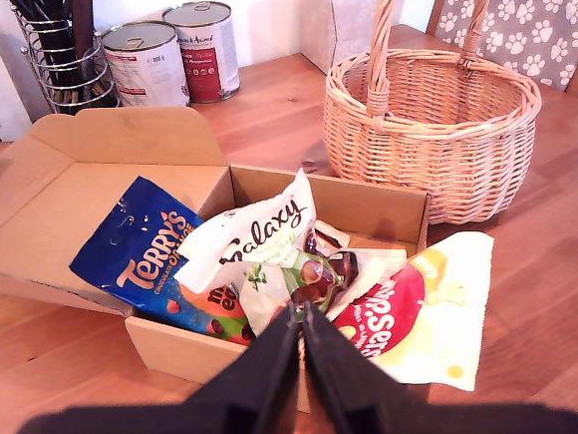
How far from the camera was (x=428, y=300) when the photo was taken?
11.82 inches

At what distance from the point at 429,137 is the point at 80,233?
322 mm

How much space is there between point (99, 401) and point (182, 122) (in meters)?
0.257

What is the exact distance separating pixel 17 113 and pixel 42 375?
0.377 m

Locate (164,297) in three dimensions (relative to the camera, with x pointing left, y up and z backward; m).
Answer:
(0.092, -0.060, -0.333)

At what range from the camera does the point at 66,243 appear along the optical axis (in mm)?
403

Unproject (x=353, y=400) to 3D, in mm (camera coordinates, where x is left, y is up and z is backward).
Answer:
(-11, -32, -79)

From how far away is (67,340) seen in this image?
382mm

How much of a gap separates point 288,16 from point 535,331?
24.72 inches

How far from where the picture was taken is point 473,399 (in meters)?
0.332

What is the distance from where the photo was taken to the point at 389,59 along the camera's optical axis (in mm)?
523

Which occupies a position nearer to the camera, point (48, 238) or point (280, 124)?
point (48, 238)

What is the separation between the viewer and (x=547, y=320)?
380mm

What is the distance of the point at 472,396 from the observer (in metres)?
0.334

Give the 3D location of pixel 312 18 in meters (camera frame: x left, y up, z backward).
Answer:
(-0.038, 0.322, -0.737)

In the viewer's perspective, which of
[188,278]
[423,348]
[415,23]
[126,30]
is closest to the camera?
[423,348]

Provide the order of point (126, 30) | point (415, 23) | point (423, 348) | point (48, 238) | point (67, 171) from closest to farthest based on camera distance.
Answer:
point (423, 348), point (48, 238), point (67, 171), point (126, 30), point (415, 23)

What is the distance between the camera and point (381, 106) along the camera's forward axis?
0.399 metres

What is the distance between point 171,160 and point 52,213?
0.416 ft

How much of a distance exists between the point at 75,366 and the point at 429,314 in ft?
0.914

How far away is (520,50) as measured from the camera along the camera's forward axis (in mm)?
720

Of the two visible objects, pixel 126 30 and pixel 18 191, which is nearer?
pixel 18 191

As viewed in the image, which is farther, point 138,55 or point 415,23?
point 415,23
